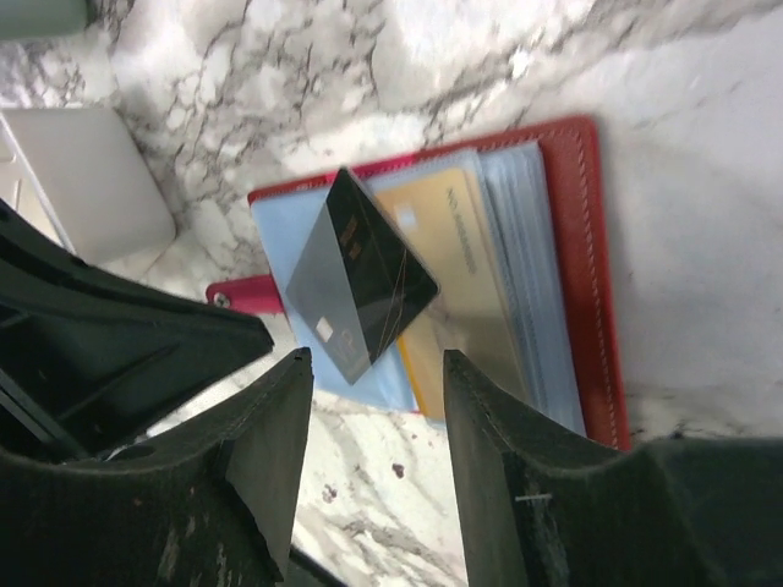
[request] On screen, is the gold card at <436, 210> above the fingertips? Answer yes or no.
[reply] yes
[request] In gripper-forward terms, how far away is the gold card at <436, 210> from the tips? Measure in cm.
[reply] 3
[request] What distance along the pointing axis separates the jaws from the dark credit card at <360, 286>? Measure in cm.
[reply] 4
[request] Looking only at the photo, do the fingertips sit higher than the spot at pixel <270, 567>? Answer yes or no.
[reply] yes
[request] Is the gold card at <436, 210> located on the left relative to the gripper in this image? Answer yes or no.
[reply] no
